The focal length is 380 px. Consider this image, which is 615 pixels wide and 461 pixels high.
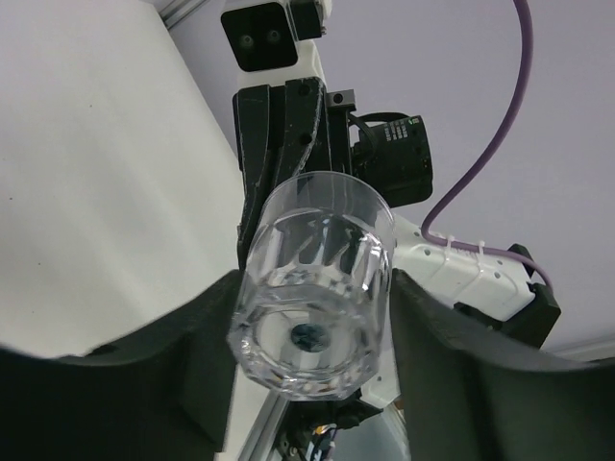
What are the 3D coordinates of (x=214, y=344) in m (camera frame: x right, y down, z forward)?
(-0.027, 0.031, 0.103)

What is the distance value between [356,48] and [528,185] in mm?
428

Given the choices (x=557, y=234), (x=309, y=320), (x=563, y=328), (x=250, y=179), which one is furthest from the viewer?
(x=563, y=328)

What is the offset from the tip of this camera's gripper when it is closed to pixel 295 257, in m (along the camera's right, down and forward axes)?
(-0.007, -0.010, -0.025)

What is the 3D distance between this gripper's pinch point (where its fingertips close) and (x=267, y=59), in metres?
0.160

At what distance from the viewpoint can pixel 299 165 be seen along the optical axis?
7.87 inches

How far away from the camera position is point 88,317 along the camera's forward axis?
1.292ft

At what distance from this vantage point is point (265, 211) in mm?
164

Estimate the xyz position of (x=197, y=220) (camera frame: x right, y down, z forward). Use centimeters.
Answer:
(-18.7, -1.7, 60.9)

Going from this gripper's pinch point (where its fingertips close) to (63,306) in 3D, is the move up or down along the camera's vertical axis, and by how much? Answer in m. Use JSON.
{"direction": "down", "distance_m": 0.058}

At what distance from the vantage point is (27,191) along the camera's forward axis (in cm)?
38.6

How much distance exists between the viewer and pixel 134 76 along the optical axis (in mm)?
602

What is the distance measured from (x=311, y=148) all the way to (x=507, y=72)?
2.067 feet

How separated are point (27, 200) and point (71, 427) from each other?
16.78 inches

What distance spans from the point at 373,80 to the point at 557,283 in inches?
22.45

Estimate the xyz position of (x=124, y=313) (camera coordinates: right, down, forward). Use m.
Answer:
(-0.218, 0.096, 0.433)

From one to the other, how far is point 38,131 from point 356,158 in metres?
0.373

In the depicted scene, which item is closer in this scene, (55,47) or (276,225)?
(276,225)

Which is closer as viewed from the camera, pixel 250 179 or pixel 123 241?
pixel 250 179

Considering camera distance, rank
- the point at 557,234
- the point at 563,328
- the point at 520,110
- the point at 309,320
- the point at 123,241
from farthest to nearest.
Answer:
the point at 563,328, the point at 557,234, the point at 520,110, the point at 123,241, the point at 309,320

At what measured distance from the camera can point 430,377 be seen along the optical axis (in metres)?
0.083

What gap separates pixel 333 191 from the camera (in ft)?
0.471

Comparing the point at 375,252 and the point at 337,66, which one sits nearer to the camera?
the point at 375,252

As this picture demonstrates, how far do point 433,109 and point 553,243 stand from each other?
0.367m

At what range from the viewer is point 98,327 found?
15.72 inches

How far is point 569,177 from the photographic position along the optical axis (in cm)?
70.5

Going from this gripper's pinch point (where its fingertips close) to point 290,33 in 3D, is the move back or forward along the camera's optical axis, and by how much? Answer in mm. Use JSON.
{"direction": "forward", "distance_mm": 78}
